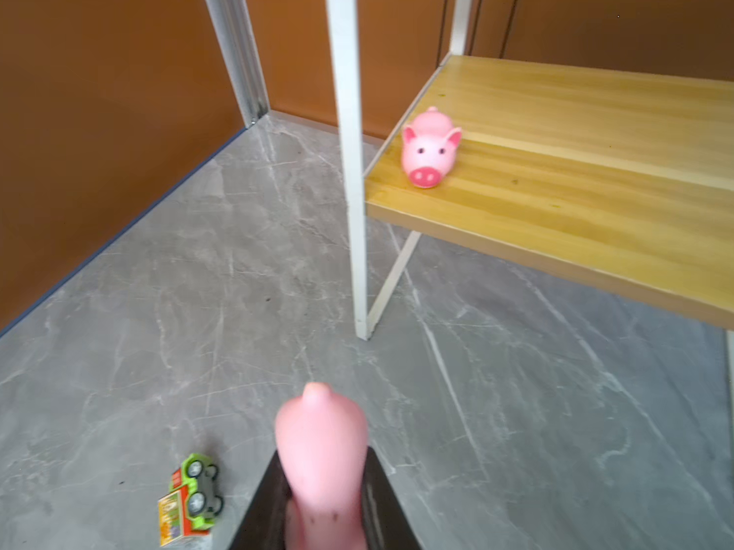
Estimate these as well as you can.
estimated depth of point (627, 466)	27.3 centimetres
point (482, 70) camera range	29.1 centimetres
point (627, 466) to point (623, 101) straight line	24.4 centimetres
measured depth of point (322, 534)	7.2 centimetres
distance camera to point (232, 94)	57.3 centimetres
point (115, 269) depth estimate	38.6 centimetres
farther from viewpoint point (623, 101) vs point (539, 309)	point (539, 309)
